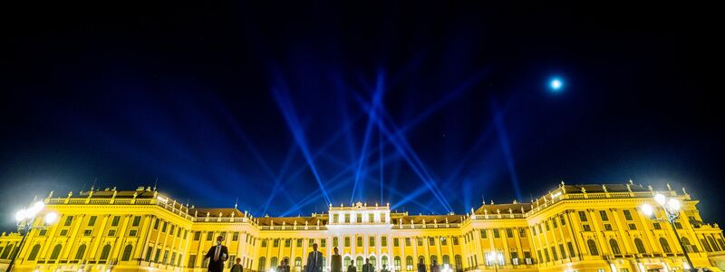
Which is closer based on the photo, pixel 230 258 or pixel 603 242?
pixel 603 242

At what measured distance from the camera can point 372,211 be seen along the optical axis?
5797 cm

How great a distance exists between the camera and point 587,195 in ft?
147

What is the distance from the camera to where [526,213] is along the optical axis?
52.9m

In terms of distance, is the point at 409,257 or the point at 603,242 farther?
the point at 409,257

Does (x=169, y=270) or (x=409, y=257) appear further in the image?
(x=409, y=257)

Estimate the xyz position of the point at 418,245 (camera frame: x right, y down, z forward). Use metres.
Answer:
(8.99, 17.61, 56.66)

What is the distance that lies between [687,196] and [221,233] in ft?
211

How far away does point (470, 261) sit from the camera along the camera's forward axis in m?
53.4

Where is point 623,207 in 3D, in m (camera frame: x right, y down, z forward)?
(32.86, 8.94, 44.16)

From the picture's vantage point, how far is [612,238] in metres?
42.3

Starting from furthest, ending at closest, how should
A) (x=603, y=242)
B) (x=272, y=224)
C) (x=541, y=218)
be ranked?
(x=272, y=224), (x=541, y=218), (x=603, y=242)

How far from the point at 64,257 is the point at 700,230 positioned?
75689mm

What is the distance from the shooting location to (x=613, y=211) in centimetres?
4397

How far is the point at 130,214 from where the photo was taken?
44250 millimetres

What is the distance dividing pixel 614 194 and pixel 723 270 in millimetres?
12612

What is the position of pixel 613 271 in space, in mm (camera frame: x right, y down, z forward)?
(28372, 15340, 39781)

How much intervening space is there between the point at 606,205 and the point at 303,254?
43.0 m

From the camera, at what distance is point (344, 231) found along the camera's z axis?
5634cm

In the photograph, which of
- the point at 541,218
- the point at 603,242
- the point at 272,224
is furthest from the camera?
the point at 272,224

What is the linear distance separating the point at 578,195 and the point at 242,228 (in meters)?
46.9

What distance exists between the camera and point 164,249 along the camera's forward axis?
1811 inches

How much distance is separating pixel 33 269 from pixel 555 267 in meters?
62.2
